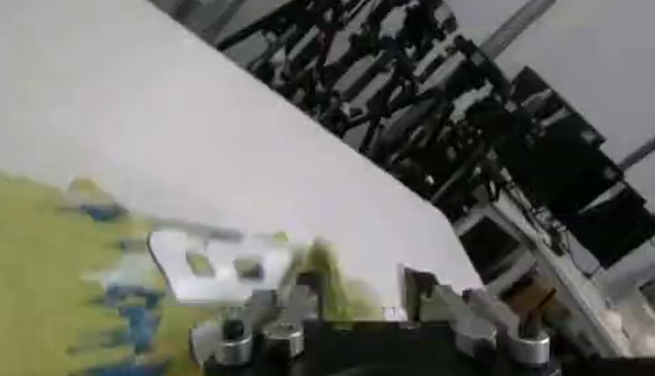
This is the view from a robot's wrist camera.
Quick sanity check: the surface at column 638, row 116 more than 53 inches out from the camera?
yes

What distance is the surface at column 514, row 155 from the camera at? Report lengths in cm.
152.6

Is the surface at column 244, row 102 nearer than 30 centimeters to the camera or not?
no

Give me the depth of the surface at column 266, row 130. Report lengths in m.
0.520

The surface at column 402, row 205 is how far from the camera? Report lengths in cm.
70.9

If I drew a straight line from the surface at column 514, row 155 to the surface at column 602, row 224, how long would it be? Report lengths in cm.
73.8

